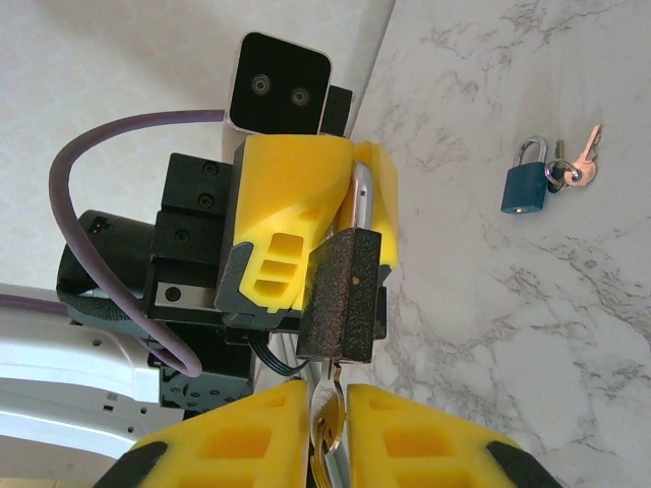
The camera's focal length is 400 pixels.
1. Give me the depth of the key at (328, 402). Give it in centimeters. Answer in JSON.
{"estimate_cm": 8.8}
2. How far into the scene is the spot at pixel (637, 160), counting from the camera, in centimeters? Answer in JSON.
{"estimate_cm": 16.7}
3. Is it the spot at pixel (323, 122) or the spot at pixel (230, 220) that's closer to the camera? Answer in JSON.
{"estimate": "spot at pixel (230, 220)"}
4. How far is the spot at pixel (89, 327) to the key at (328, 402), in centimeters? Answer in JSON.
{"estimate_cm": 23.5}
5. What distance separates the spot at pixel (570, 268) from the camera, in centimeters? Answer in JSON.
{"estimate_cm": 18.5}
